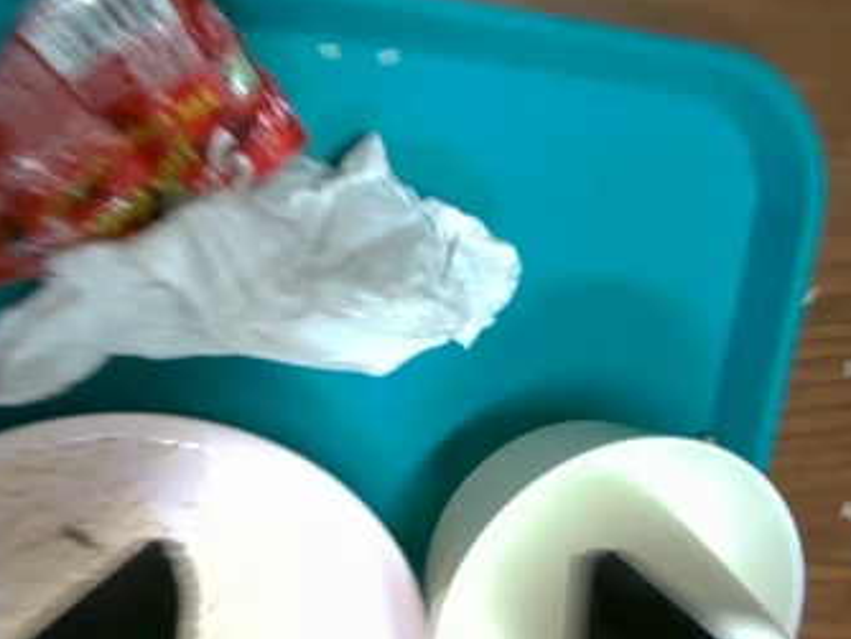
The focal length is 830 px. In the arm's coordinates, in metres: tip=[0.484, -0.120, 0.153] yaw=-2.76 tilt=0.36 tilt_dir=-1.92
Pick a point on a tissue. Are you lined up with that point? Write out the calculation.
Tissue: at (317, 271)
Where the gripper would land: (265, 336)
Error right in the picture ≈ 0.013 m
Error up in the picture ≈ 0.016 m
Picture right, in the arm's axes = (cos(yaw), sin(yaw)) = (cos(-2.76), sin(-2.76)) = (-0.928, -0.372)
Picture up, in the arm's axes = (-sin(yaw), cos(yaw)) = (0.372, -0.928)
Move = error right × picture right + error up × picture up = 0.013 × (-0.928, -0.372) + 0.016 × (0.372, -0.928) = (-0.006, -0.020) m
Goal = tip + move = (0.484, -0.120) + (-0.006, -0.020) = (0.478, -0.140) m
Distance to move = √((-0.006)² + (-0.020)²) = 0.021 m
Lined up (within 0.02 m)? 0.021 ≥ 0.02, so no
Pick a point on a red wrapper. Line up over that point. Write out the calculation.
Red wrapper: at (123, 113)
Where the gripper would land: (265, 336)
Error right in the picture ≈ -0.033 m
Error up in the picture ≈ 0.055 m
Picture right, in the arm's axes = (cos(yaw), sin(yaw)) = (cos(-2.76), sin(-2.76)) = (-0.928, -0.372)
Picture up, in the arm's axes = (-sin(yaw), cos(yaw)) = (0.372, -0.928)
Move = error right × picture right + error up × picture up = -0.033 × (-0.928, -0.372) + 0.055 × (0.372, -0.928) = (0.051, -0.039) m
Goal = tip + move = (0.484, -0.120) + (0.051, -0.039) = (0.535, -0.159) m
Distance to move = √(0.051² + (-0.039)²) = 0.064 m
Already lined up (within 0.02 m)? 0.064 ≥ 0.02, so no
